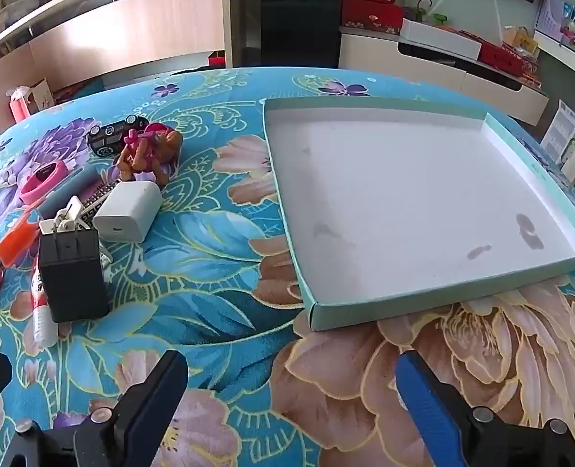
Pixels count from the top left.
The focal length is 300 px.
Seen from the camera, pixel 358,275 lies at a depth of 180 millimeters.
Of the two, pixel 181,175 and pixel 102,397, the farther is pixel 181,175.
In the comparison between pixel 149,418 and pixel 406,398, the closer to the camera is pixel 149,418.
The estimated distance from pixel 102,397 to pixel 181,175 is 192 millimeters.
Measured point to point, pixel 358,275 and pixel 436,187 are 126 millimeters apart.
